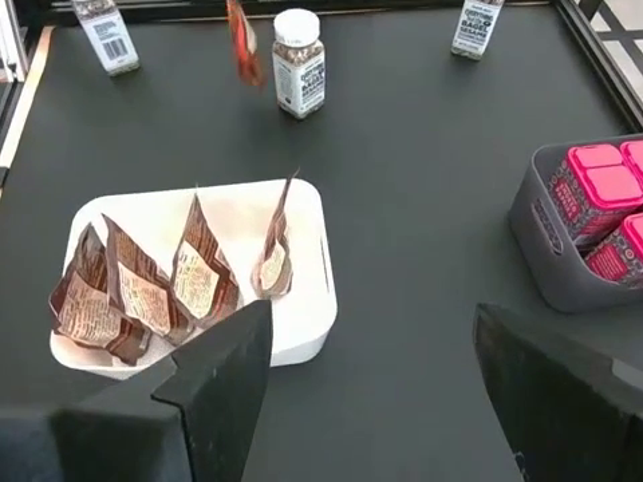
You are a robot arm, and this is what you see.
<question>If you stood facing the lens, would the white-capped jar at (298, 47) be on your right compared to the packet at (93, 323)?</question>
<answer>no</answer>
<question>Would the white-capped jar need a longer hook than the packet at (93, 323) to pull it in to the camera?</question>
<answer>yes</answer>
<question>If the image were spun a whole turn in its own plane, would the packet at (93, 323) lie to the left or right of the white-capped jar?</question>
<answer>left</answer>
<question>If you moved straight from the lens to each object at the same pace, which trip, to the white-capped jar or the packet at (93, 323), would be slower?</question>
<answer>the white-capped jar</answer>
